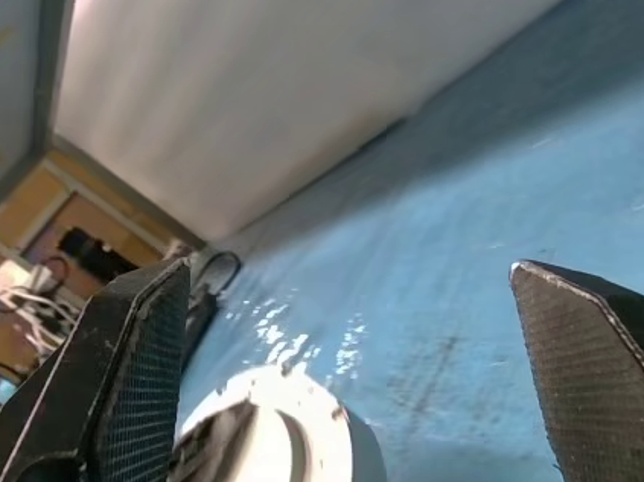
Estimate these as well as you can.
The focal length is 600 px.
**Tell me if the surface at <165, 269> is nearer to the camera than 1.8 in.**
no

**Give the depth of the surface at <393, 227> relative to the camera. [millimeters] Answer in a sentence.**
Measured from the camera, the surface at <393, 227> is 574 mm away.

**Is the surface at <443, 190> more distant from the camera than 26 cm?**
yes

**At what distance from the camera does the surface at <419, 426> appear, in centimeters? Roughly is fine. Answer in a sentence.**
From the viewpoint of this photo, the surface at <419, 426> is 34 cm away.

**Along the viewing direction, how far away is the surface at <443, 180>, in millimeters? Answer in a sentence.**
The distance between the lens and the surface at <443, 180> is 546 mm.

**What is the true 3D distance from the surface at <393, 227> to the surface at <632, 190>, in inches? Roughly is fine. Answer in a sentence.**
From the surface at <393, 227> to the surface at <632, 190> it is 11 in.

